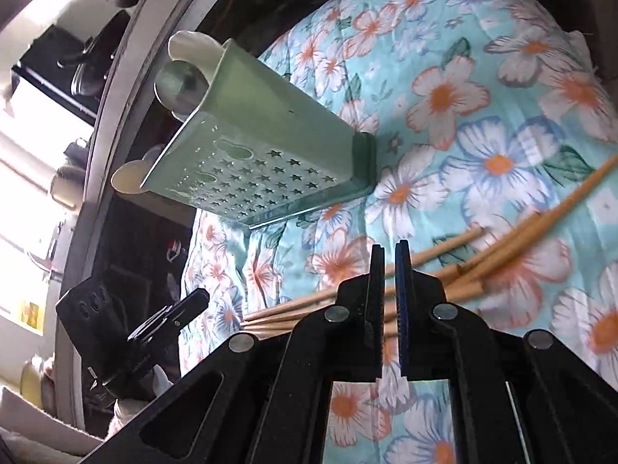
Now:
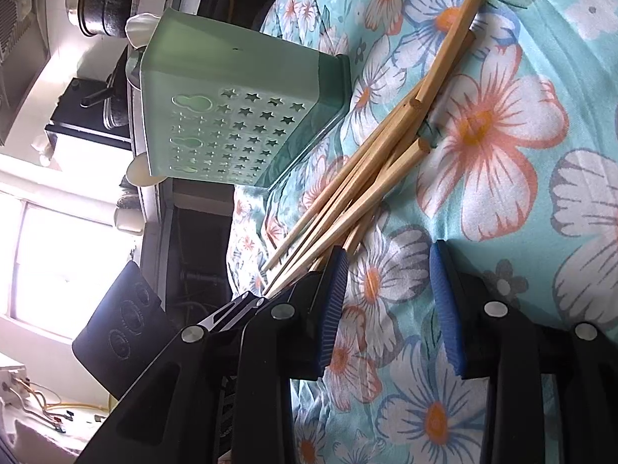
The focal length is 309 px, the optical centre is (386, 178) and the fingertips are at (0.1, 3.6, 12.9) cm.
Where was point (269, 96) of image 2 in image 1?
[309, 165]
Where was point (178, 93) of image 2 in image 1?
[223, 139]
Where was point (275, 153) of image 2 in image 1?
[280, 204]
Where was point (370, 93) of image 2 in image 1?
[408, 195]
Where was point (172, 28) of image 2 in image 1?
[235, 69]
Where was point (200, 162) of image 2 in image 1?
[201, 192]
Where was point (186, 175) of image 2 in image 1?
[174, 196]
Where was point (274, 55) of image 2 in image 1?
[323, 128]
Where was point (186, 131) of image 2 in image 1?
[207, 167]
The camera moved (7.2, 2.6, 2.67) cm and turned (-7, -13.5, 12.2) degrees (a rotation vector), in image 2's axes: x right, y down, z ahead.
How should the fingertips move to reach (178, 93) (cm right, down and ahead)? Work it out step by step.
In image 1: (223, 139)
Lens distortion: too large to triangulate
Depth ≈ 16.3 cm
Right of the camera ≈ -13.6 cm
Down from the camera ≈ -5.5 cm
Offset = (right, down, depth) - fingertips = (-13.6, -5.5, 16.3) - (0.1, 3.6, 12.9) = (-13.7, -9.1, 3.4) cm
Is that point where the fingertips would close? no
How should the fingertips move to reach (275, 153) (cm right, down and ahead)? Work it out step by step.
In image 1: (280, 204)
Lens distortion: small
Corrected for the turn = (280, 204) rotated by (7, 13.5, -12.2) degrees = (360, 179)
Parallax in x = 360 - 275 = 85 px
Pixels from centre = 360 - 386 = -26 px
Depth = (focal length × move right - pixels from centre × move ahead) / parallax = (309 × 7.2 - (-26) × 2.67) / 85 = (2224.8 - (-69.42)) / 85 = 2294.22 / 85 = 27.0 cm
Right of the camera ≈ -10.1 cm
Down from the camera ≈ -2.3 cm
Offset = (right, down, depth) - fingertips = (-10.1, -2.3, 27.0) - (0.1, 3.6, 12.9) = (-10.2, -5.9, 14.1) cm
Is that point where the fingertips would close? no
